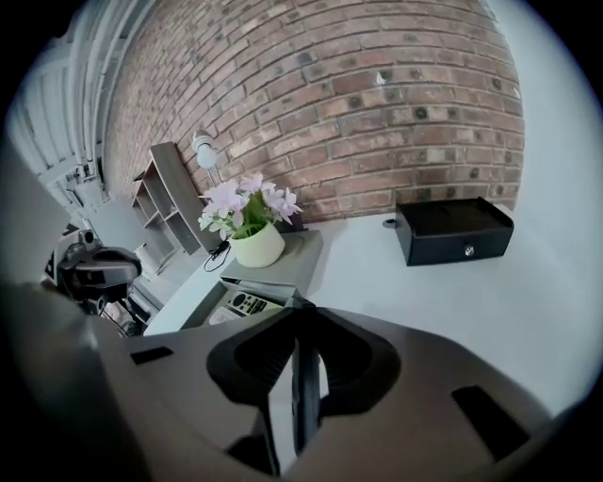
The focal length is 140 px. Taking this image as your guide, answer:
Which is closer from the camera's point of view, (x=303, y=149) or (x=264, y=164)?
(x=303, y=149)

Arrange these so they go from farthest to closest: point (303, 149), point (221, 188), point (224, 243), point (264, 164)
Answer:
point (224, 243), point (264, 164), point (303, 149), point (221, 188)

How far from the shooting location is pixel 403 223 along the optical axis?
0.264 m

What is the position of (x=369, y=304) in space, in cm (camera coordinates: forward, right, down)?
(21.9, 11.0, 11.1)

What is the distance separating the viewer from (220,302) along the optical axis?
32.1cm

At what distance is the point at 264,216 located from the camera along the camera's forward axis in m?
0.284

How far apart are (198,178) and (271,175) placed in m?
0.420

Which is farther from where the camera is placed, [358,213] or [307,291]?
[358,213]

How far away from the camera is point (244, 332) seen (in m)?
0.062

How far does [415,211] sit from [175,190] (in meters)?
0.897

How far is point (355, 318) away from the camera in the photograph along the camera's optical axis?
0.276 ft

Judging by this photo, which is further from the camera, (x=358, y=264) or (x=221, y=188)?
(x=358, y=264)

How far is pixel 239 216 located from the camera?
262 millimetres

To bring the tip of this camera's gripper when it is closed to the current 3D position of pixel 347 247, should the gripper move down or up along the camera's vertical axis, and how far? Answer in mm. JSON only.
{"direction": "up", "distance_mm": 35}

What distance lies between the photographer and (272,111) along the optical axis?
0.342 metres

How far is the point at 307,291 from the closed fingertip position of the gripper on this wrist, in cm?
18.9

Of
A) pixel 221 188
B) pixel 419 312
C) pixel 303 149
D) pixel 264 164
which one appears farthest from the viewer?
pixel 264 164

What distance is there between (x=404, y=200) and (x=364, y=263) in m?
0.273

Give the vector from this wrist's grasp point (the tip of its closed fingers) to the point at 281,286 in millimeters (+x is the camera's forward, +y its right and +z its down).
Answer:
(158, -39, 37)

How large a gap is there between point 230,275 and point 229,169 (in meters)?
0.427

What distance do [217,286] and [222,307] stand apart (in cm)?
7.3

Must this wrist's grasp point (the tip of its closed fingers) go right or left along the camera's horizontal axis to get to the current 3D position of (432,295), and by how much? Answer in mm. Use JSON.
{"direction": "right", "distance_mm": 223}

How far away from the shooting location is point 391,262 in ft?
0.900

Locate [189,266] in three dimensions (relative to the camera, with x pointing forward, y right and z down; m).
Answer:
(0.625, -0.610, 0.142)

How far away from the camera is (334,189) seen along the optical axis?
0.444m

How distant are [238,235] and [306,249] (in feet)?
0.525

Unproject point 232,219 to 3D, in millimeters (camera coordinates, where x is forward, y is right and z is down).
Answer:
(259, -143, -40)
